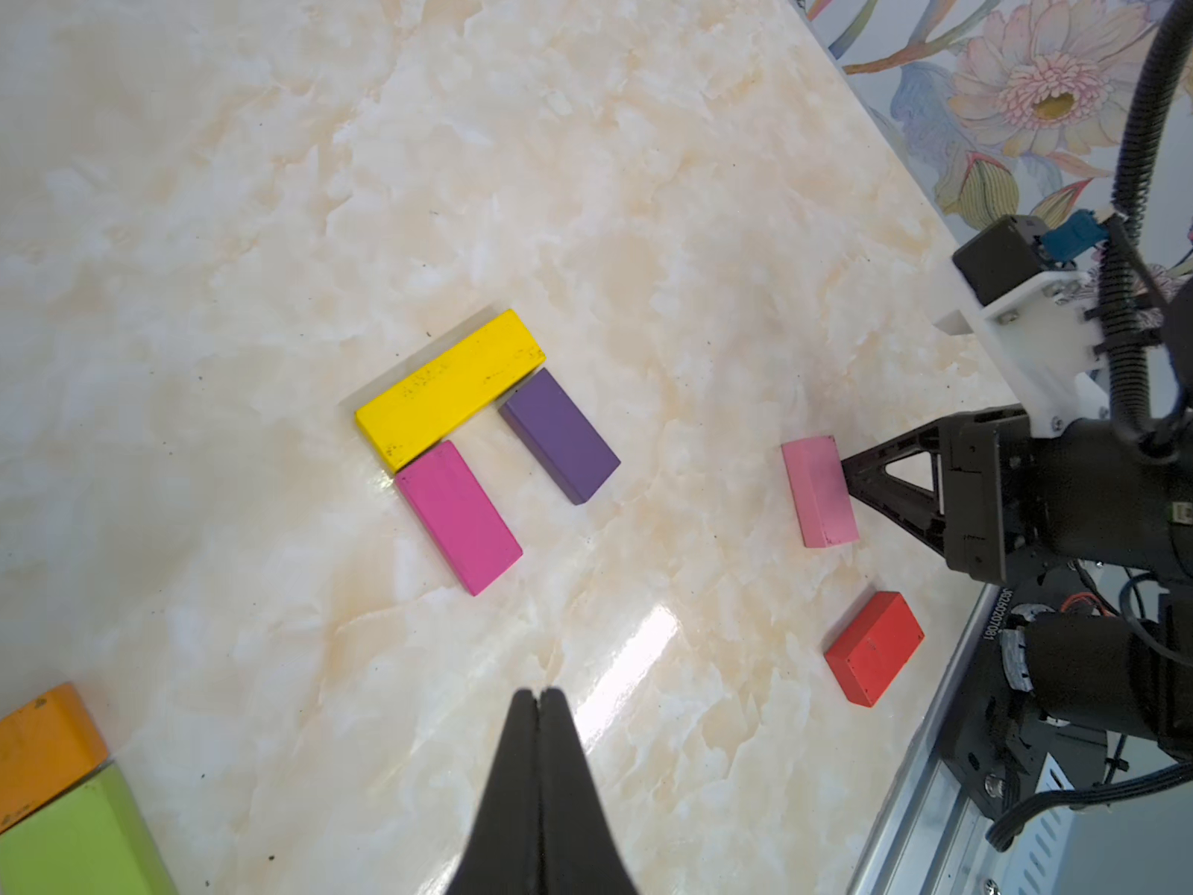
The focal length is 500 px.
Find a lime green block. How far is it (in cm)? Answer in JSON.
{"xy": [83, 846], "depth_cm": 15.8}
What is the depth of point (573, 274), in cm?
28.2
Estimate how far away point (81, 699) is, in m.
0.175
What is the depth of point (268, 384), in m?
0.217
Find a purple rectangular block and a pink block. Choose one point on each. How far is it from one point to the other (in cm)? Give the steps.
Purple rectangular block: at (540, 412), depth ≈ 24.2 cm
Pink block: at (441, 489), depth ≈ 21.8 cm
Gap in the image plane ≈ 5.4 cm
Depth gap = 24.2 − 21.8 = 2.4 cm
Total distance = √(gap in the image plane² + depth gap²) = √(5.4² + 2.4²) = 5.9 cm
